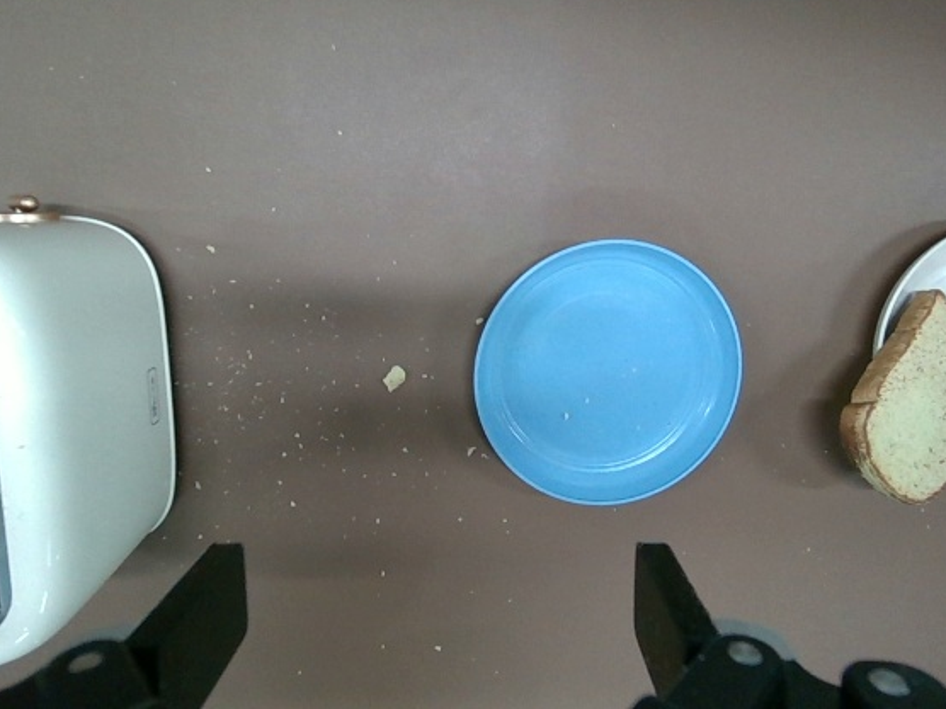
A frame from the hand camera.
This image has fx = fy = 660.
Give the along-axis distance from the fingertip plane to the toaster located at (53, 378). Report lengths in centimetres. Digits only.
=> 15.6
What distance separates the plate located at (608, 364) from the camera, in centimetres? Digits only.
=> 49.2
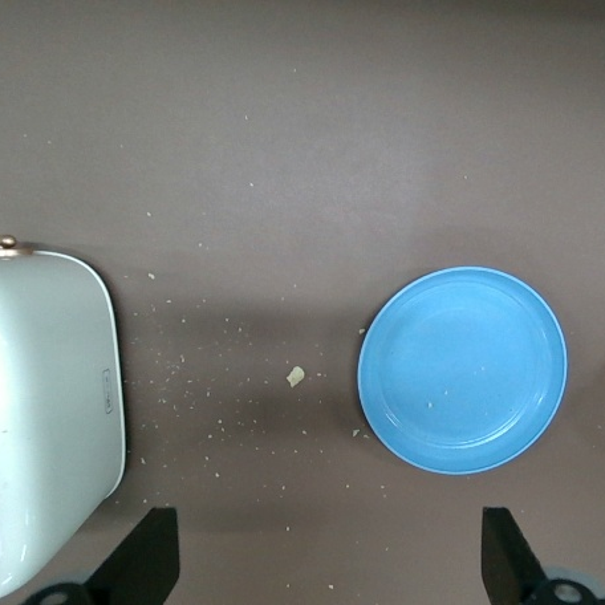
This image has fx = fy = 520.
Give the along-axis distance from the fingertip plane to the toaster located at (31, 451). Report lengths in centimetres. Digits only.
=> 15.4
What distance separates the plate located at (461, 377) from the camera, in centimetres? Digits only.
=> 49.3
